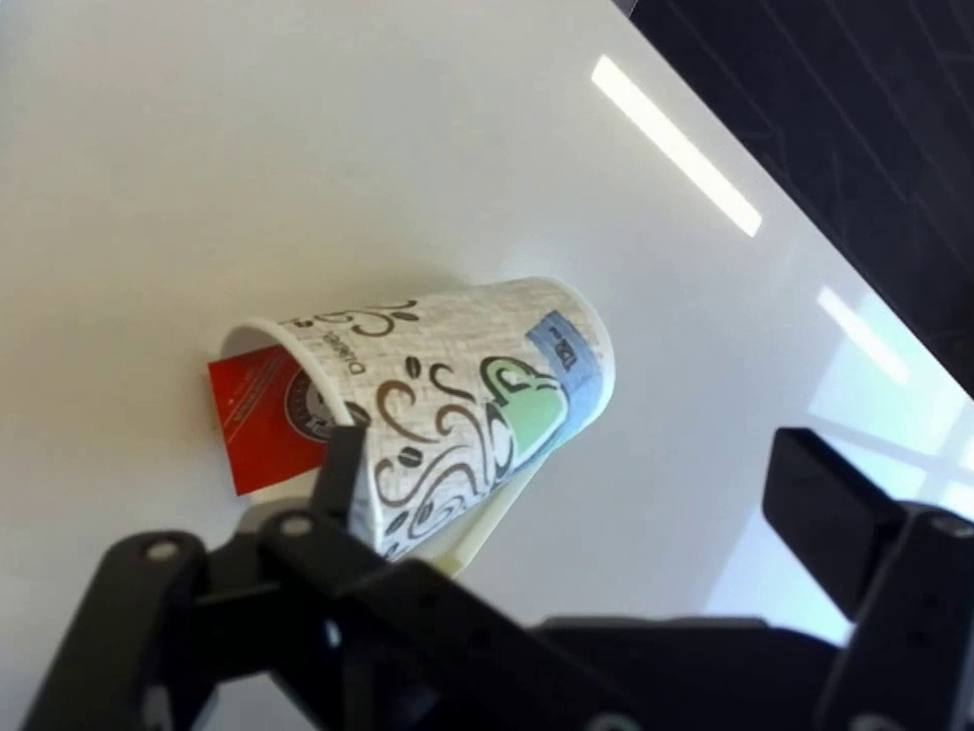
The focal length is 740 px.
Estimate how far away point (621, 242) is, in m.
0.324
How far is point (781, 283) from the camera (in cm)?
38.9
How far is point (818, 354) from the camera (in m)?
0.423
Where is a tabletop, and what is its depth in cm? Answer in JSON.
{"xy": [125, 193], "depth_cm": 21.9}
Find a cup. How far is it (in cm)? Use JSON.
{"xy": [463, 400], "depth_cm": 21.1}
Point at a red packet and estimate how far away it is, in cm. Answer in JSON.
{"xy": [266, 421], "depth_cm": 25.0}
